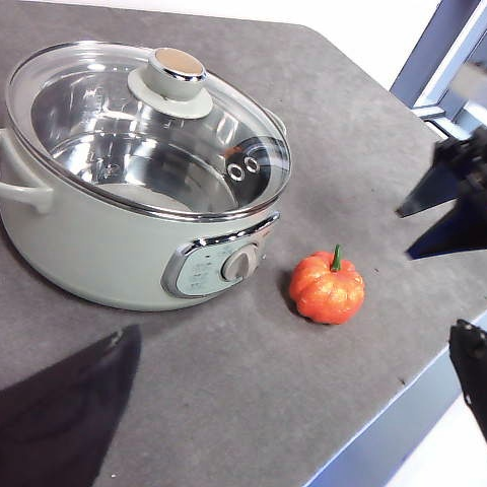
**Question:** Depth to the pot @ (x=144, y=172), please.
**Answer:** 50.2 centimetres.

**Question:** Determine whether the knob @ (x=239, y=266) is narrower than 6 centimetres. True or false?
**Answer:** True.

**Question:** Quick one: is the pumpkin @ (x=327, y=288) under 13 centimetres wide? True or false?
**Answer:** True.

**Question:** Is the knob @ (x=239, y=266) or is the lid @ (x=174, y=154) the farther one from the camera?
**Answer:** The lid.

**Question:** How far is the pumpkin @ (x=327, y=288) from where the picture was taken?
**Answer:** 48.2 centimetres.

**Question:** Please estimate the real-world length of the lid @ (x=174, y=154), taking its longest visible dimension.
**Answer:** 23.6 centimetres.

